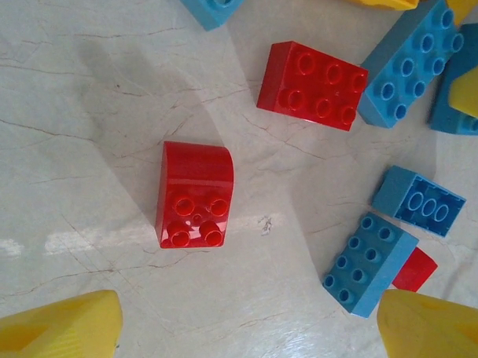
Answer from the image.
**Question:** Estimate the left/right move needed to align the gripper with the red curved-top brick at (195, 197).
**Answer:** Left: 1.0 inches

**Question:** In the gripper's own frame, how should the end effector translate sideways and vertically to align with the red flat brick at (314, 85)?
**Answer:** Right: 1.2 inches, up: 2.1 inches

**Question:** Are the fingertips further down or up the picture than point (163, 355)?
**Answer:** Up

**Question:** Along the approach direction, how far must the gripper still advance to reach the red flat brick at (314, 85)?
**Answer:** 3.3 inches

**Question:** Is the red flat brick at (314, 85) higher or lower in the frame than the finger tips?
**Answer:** Higher

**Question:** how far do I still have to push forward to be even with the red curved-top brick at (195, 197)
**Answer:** 2.3 inches

